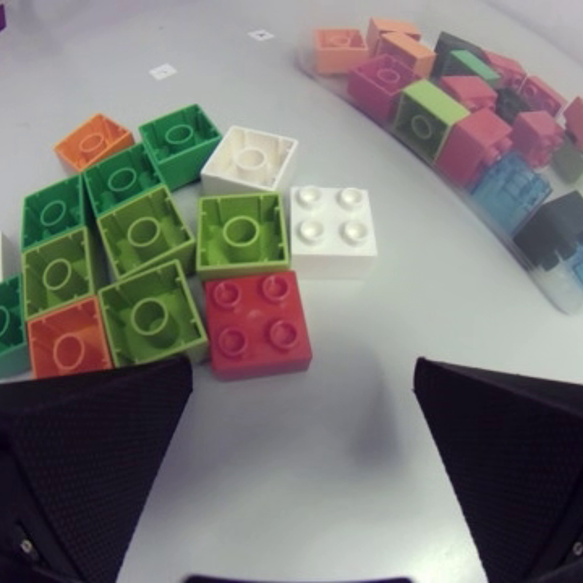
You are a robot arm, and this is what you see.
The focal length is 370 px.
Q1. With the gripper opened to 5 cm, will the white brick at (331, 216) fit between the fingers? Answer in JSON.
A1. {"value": true}

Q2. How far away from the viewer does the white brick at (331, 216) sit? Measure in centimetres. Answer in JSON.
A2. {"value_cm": 13.8}

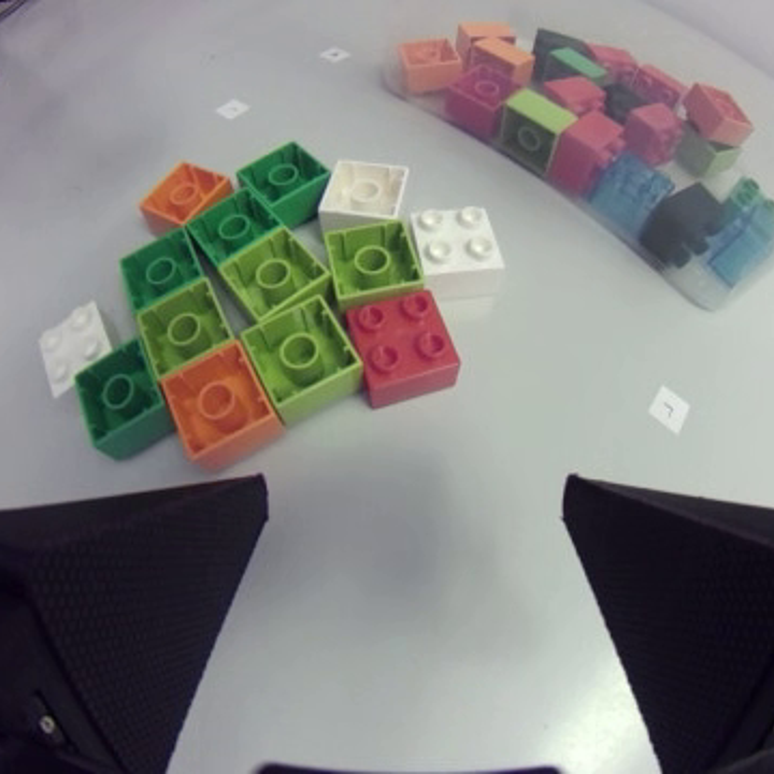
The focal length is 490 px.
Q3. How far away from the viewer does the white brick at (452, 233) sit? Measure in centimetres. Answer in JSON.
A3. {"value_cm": 18.6}

